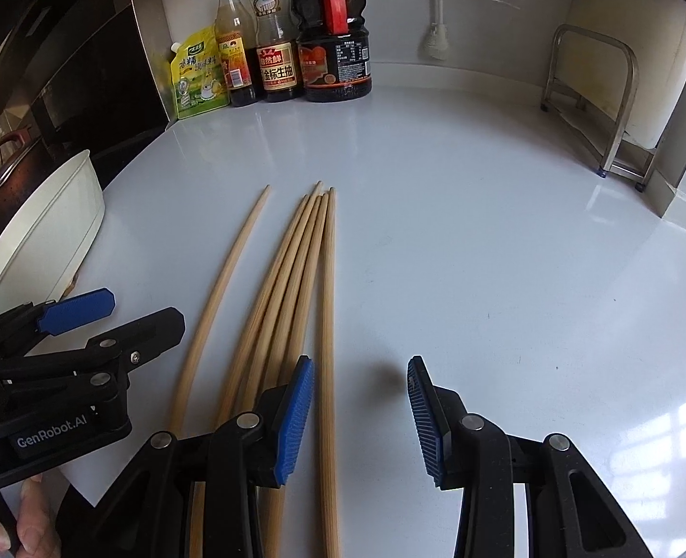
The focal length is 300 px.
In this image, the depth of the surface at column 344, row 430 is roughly 4 in.
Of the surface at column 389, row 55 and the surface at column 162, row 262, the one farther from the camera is the surface at column 389, row 55.
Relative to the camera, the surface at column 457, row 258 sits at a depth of 6 in.
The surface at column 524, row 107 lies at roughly 14 in from the camera.
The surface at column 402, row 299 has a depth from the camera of 6 in.
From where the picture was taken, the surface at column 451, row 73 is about 14 in away.
